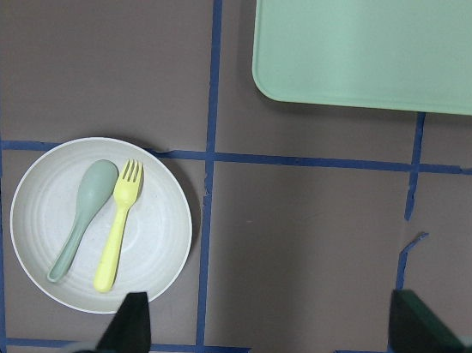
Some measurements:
Going by the hand-eye camera, the hand must shift toward the mint-green rectangular tray at 401,55 up.
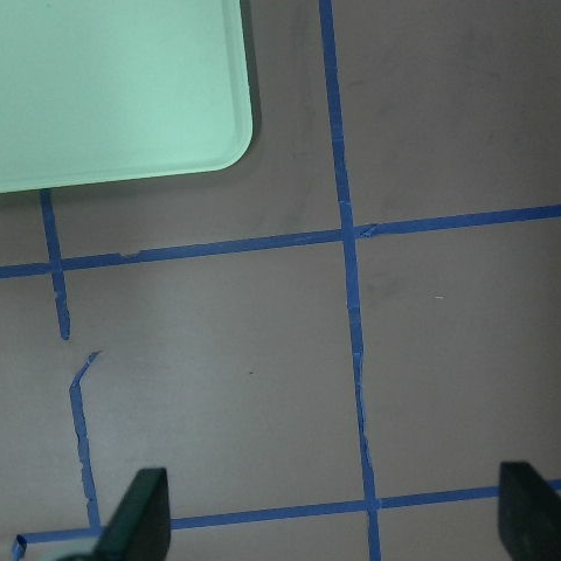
Going by the hand-eye camera, the hand must shift toward the mint-green rectangular tray at 39,92 up.
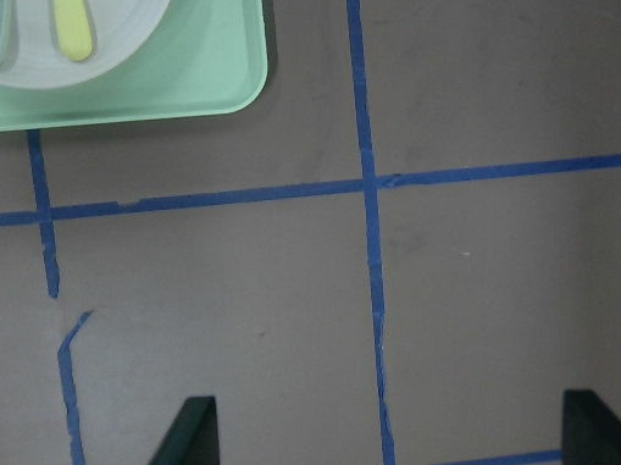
Going by the hand-eye camera, the hand must shift toward the mint-green rectangular tray at 201,65 up.
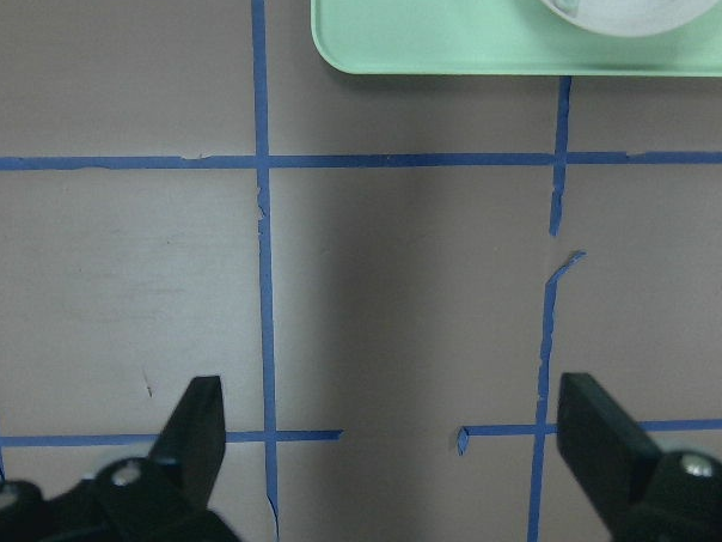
Going by the hand-eye camera, the hand must shift toward the mint-green rectangular tray at 383,20 up.
